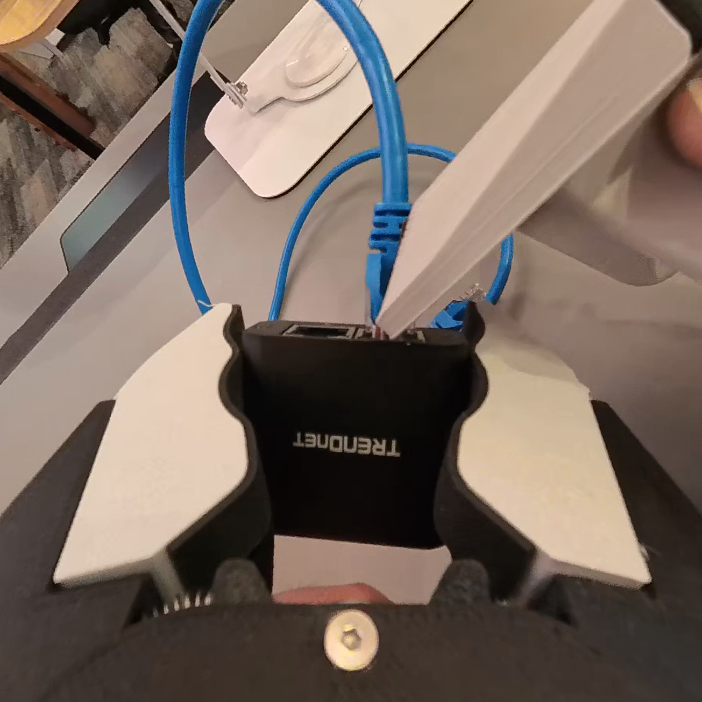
- What's the range from the camera to the surface at (110, 635) (centimetres)? Roughly is fine.
- The distance between the lens and the surface at (110, 635) is 5 cm.
- Which of the surface at (561, 157) and the black switch @ (352, 426) is at the front, depth-wise?
- Of the surface at (561, 157) and the black switch @ (352, 426), the camera is closer to the surface at (561, 157).
- At what distance from the camera does the surface at (213, 314) appear (centimetres)? Roughly is fine.
- Measured from the camera, the surface at (213, 314) is 12 cm away.
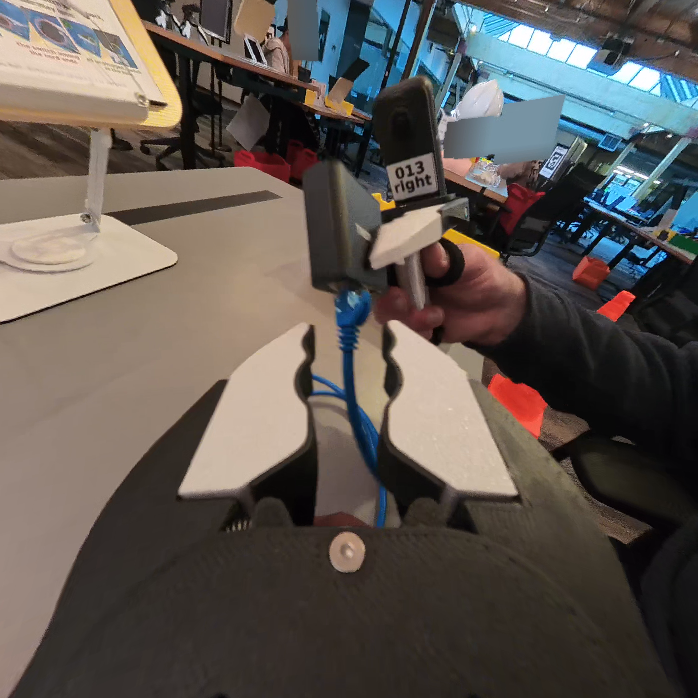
- What's the range from the camera to the grey table @ (151, 359) (centimetres)? Roughly is fine.
- The distance between the lens and the grey table @ (151, 359) is 29 cm.
- Which of the surface at (608, 504) and the black switch @ (339, 226) is at the front, depth-wise?
- Of the surface at (608, 504) and the black switch @ (339, 226), the camera is closer to the black switch @ (339, 226).
- At what distance from the camera does the surface at (686, 520) appear (centimetres)? Roughly is fine.
- Measured from the camera, the surface at (686, 520) is 25 cm away.
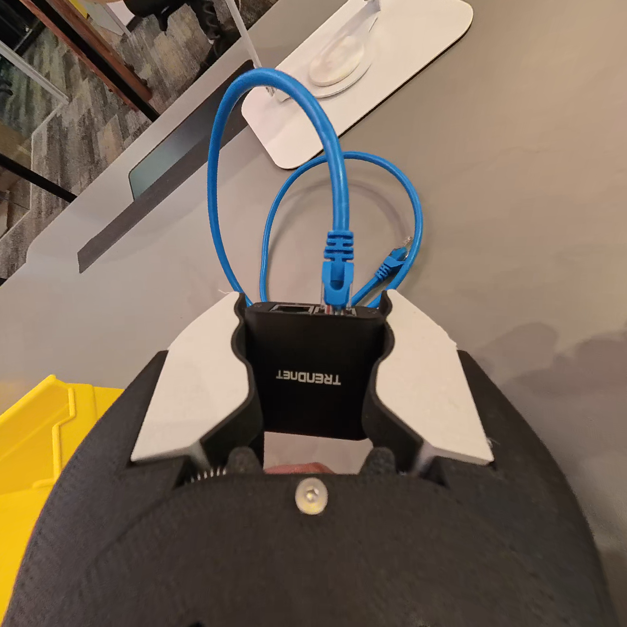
- What's the range from the camera to the grey worktop @ (508, 237) (centimetres)? Roughly is fine.
- The distance between the lens and the grey worktop @ (508, 237) is 18 cm.
- Which of the surface at (11, 85) and the switch @ (313, 369) is at the front, depth-wise?
- Of the surface at (11, 85) and the switch @ (313, 369), the camera is closer to the switch @ (313, 369).
- At what distance from the camera does the surface at (204, 2) appear (centimetres)? Roughly is fine.
- Measured from the camera, the surface at (204, 2) is 104 cm away.
